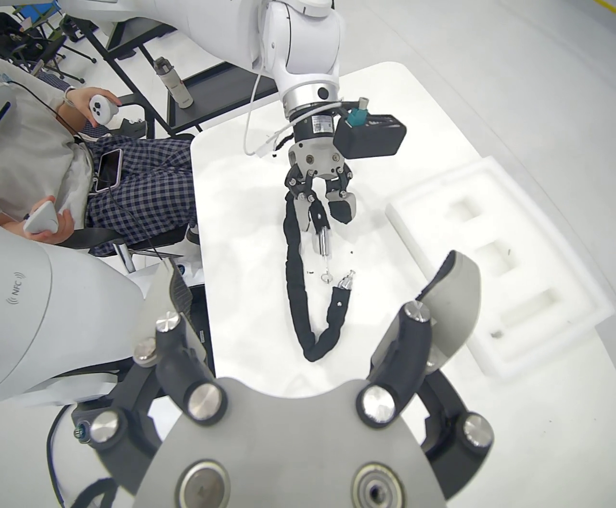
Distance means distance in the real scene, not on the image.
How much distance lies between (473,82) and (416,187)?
4.720 ft

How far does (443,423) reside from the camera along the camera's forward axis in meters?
0.07

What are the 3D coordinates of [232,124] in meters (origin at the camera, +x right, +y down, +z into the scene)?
(-0.178, -0.326, 0.617)

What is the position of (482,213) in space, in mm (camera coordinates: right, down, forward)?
(308, -52, 365)

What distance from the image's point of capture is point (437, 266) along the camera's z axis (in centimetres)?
34.2

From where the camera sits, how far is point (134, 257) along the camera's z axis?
2.908 feet

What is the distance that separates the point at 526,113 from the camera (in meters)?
1.09

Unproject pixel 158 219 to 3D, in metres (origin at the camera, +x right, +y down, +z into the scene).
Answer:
(-0.400, -0.073, 0.653)

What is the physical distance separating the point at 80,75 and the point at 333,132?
3.96m

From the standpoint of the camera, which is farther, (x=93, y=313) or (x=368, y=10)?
(x=368, y=10)

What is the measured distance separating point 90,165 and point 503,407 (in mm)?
1117

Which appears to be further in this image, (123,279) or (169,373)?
(123,279)

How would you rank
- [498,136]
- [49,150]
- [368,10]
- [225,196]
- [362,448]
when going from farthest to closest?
[368,10]
[498,136]
[49,150]
[225,196]
[362,448]

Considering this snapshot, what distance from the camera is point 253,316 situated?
0.42m

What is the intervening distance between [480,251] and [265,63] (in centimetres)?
41.6

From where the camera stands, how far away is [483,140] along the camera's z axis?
3.604 feet

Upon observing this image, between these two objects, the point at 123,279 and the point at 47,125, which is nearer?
the point at 123,279

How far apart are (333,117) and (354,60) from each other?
1.67 meters

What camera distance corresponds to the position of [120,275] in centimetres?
41.2

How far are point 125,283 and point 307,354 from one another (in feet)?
1.16

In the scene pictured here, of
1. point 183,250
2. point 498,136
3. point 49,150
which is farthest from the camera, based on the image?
point 498,136

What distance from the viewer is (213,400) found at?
5.6 cm

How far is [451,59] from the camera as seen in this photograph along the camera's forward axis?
1332 mm
